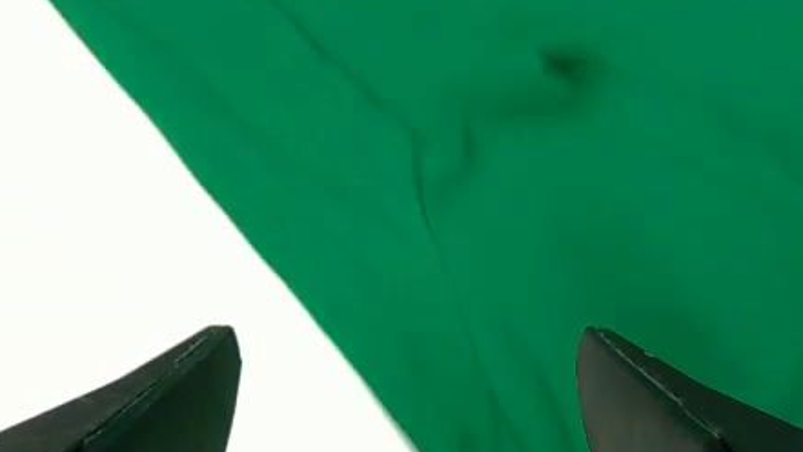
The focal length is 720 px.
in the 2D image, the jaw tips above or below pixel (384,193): below
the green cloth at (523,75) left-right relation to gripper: right
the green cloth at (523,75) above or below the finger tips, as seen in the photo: above
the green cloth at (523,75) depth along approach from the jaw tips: 172mm
